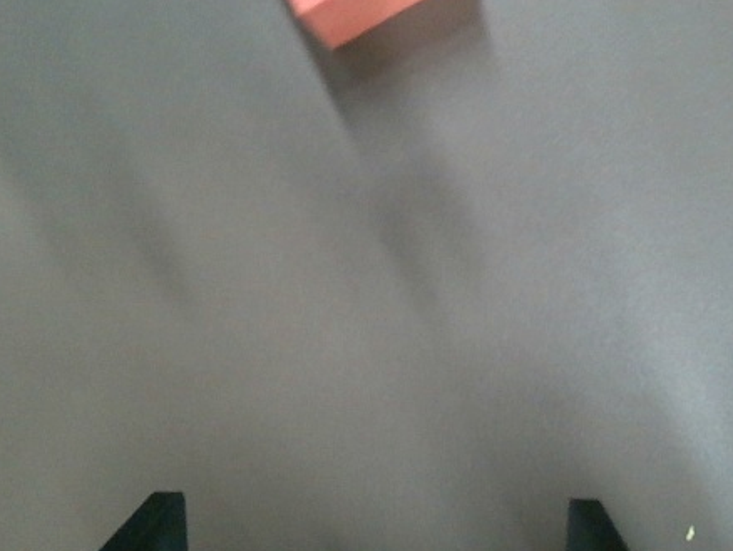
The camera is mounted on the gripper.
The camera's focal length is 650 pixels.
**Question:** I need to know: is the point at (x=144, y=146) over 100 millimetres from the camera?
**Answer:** Yes

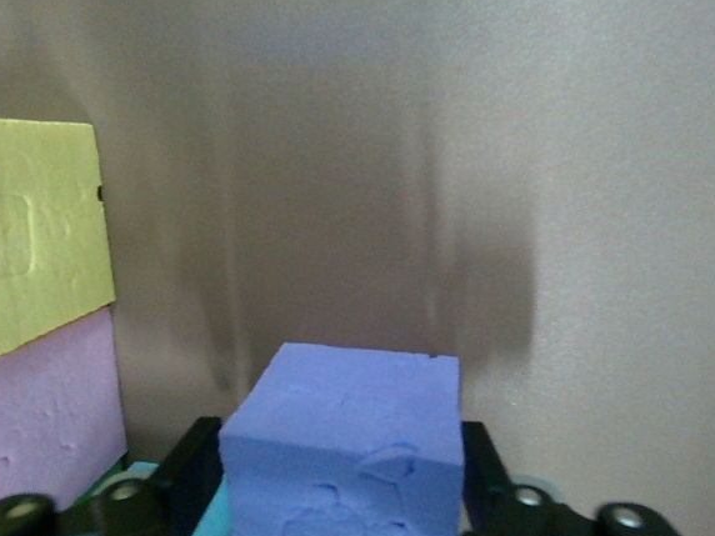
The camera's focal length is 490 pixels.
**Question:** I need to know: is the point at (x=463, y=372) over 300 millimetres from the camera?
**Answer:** No

